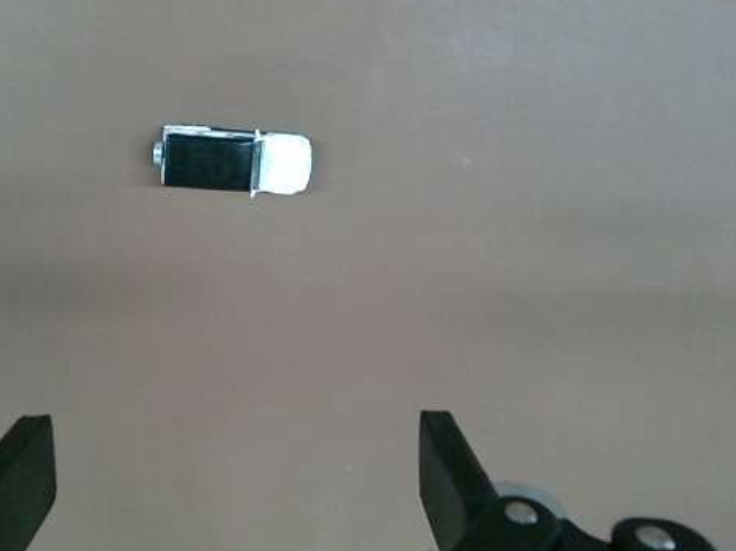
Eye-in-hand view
Distance of the white jeep toy at (238, 160) from the gripper fingertips, in centimeters?
34.8 centimetres
